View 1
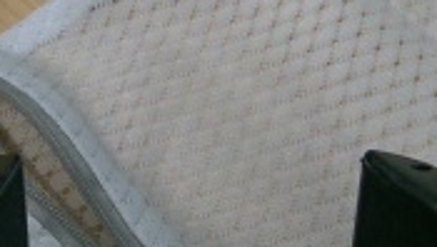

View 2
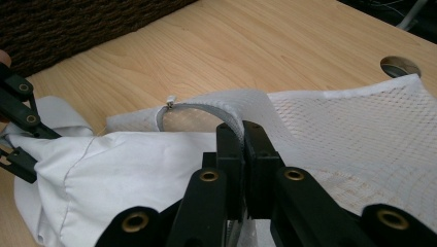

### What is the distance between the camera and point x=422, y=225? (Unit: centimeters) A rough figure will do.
5

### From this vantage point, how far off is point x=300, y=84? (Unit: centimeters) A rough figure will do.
29

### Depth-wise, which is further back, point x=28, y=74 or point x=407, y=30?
point x=407, y=30

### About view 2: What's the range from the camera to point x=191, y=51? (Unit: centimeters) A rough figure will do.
32

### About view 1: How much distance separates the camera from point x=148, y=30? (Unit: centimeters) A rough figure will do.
17

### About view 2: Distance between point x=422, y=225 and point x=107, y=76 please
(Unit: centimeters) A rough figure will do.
33

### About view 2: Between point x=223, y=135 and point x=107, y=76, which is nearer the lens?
point x=223, y=135

